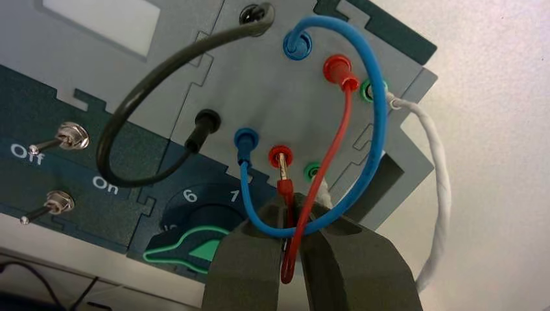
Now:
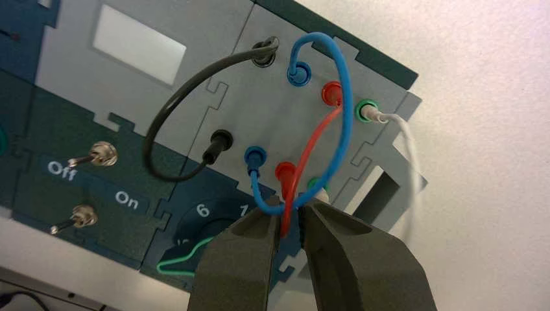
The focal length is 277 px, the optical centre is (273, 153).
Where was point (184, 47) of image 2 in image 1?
[158, 10]
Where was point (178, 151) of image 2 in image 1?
[159, 133]
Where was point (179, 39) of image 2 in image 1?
[152, 0]
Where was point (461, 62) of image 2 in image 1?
[479, 28]
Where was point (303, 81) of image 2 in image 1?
[302, 53]
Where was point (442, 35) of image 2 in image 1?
out of view
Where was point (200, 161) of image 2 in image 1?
[183, 146]
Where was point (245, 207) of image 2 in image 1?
[236, 192]
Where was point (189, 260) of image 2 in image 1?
[177, 248]
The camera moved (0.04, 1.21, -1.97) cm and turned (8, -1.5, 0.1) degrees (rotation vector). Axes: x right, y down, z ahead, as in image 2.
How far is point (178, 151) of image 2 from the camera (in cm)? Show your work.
Match in image 1: (159, 133)
Lens distortion: small
Without the rotation = (159, 133) rotated by (-8, 1.5, -0.1) degrees = (167, 172)
Shift in y = 172 − 151 = 21 px
Pixels from centre = 172 − 153 = 19 px
Depth = (focal length × move down − pixels from centre × move ahead) ÷ shift = (277 × 1.21 − 19 × (-1.97)) ÷ 21 = (335.17 − (-37.43)) ÷ 21 = 372.6 ÷ 21 = 17.7 cm
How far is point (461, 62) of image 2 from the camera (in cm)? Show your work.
Match in image 1: (479, 28)
Lens distortion: small
Without the rotation = (479, 28) rotated by (-8, 1.5, -0.1) degrees = (479, 70)
Shift in x = 479 − 461 = 18 px
Pixels from centre = 479 − 273 = 206 px
Depth = (focal length × move right − pixels from centre × move ahead) ÷ shift = (277 × 0.04 − 206 × (-1.97)) ÷ 18 = (11.08 − (-405.82)) ÷ 18 = 416.9 ÷ 18 = 23.2 cm
